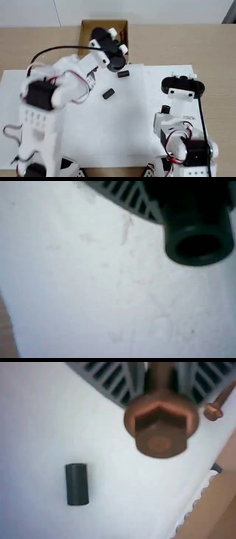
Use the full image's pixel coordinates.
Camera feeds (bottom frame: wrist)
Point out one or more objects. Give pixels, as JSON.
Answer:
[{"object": "bolt", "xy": [160, 428]}]

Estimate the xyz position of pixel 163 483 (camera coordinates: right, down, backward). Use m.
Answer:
(0.080, 0.059, -0.295)

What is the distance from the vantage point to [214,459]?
0.269 m

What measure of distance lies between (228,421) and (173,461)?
4.19 inches

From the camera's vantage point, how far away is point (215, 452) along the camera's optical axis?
27.0 cm

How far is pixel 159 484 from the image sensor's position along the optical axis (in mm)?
296

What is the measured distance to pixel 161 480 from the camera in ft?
0.970

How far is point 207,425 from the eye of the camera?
27.9 cm

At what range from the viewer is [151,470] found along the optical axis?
0.298 metres

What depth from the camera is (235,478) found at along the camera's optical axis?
0.814 ft

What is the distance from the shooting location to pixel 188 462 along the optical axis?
0.286 metres

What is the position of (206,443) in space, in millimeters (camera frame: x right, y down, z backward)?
(147, -12, -278)
